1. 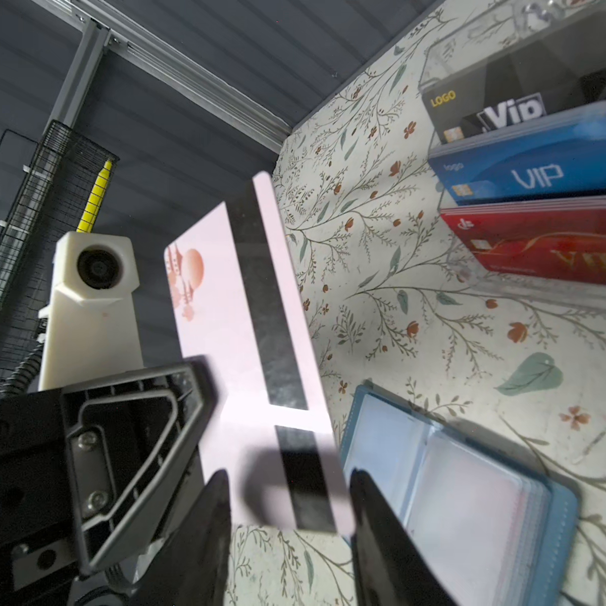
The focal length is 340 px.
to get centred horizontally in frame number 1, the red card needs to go left.
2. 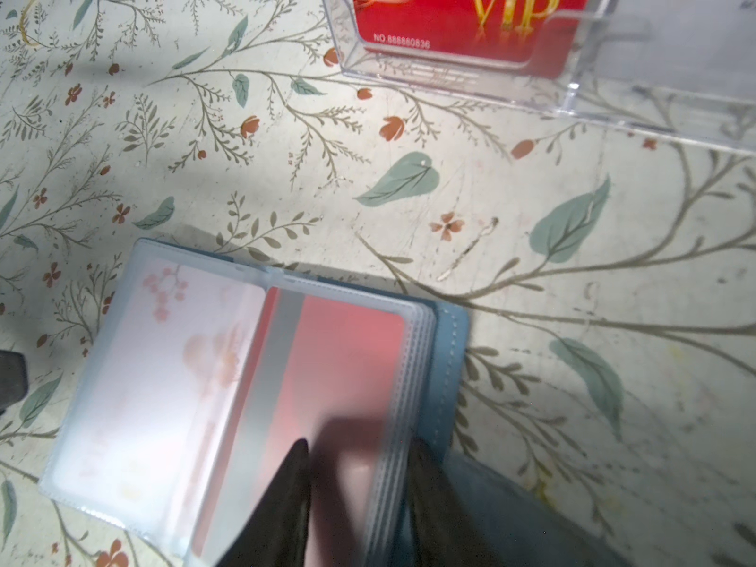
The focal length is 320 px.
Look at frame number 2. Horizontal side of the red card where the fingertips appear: left
